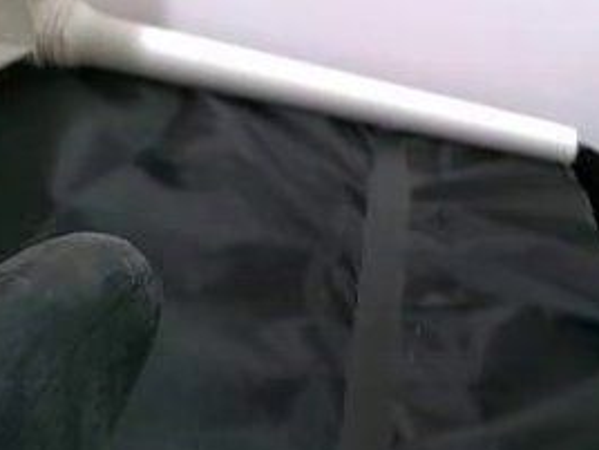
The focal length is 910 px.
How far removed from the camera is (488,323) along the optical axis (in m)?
0.378

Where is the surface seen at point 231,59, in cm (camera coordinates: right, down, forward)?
(-4.0, -9.9, 53.4)

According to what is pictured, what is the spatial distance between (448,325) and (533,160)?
0.209m

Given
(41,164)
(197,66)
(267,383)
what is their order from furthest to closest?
(197,66) > (41,164) > (267,383)

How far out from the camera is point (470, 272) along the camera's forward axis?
0.414 m

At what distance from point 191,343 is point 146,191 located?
11.0 centimetres

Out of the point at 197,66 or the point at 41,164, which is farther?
the point at 197,66

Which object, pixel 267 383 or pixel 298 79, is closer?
pixel 267 383

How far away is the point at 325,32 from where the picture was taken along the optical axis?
1.839 feet

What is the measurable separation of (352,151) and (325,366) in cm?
19.6

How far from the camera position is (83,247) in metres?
0.094

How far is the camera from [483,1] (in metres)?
0.548

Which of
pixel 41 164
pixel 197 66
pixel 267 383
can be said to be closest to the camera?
pixel 267 383

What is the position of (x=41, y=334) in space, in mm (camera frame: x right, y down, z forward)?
(-21, 9, 76)

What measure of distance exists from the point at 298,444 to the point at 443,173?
0.250 meters

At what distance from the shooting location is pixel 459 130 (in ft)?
1.790

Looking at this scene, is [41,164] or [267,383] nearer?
[267,383]

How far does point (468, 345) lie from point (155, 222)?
0.145 m

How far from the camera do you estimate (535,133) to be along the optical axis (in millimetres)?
547

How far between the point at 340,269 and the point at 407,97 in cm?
18.2

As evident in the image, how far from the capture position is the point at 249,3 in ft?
1.824

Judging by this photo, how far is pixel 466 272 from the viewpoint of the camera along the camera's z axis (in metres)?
0.413

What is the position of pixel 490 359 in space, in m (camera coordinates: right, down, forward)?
(0.076, 0.053, 0.358)
